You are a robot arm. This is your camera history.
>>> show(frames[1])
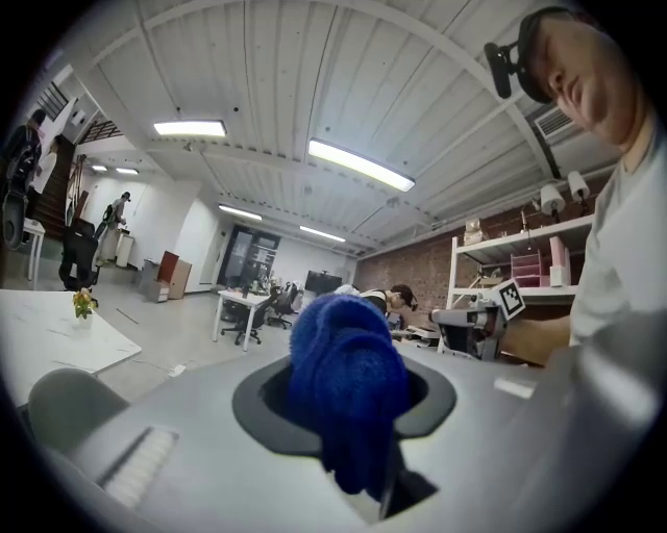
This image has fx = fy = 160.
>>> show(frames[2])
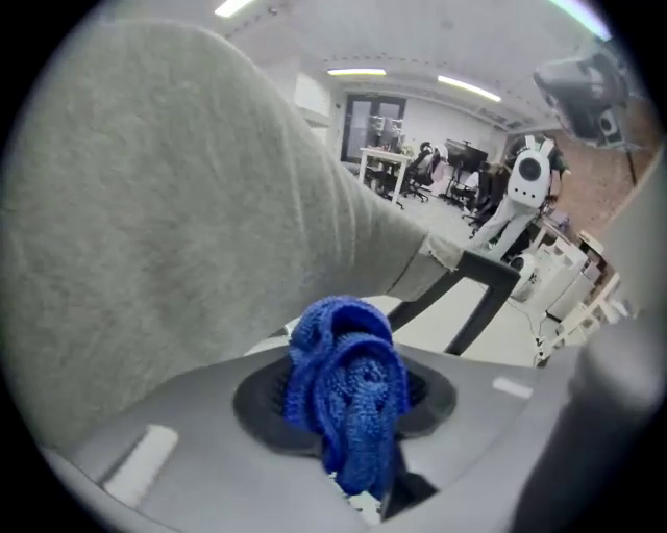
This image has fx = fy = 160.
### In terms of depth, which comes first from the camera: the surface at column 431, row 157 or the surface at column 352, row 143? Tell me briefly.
That would be the surface at column 431, row 157.

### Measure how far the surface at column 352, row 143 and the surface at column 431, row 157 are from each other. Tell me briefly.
Looks like 3.18m.

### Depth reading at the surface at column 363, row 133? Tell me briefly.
Depth: 4.20m.

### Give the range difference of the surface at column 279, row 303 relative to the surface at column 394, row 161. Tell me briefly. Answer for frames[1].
It's 1.86m deeper.

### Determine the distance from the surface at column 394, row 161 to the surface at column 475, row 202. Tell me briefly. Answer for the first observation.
It's about 1.43m.

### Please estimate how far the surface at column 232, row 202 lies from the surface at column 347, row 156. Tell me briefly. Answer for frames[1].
About 3.73m, straight-line.

